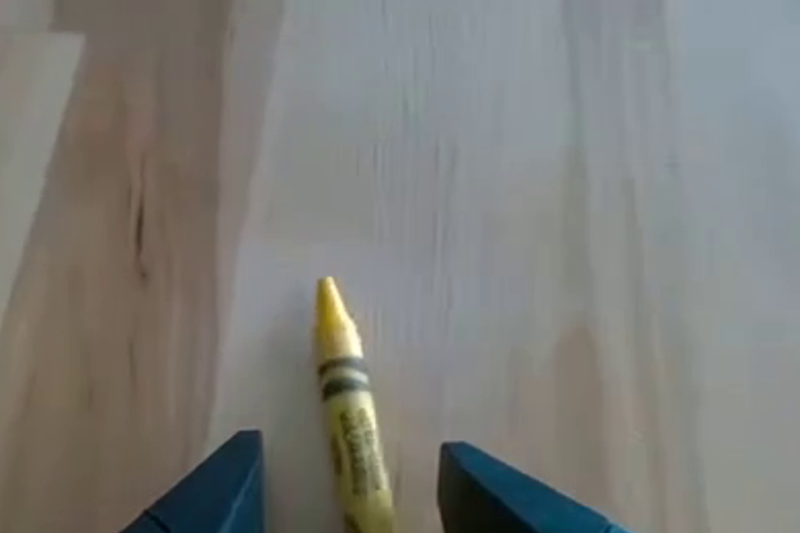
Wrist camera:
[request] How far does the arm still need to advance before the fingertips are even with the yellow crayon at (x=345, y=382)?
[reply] Around 1.1 cm.
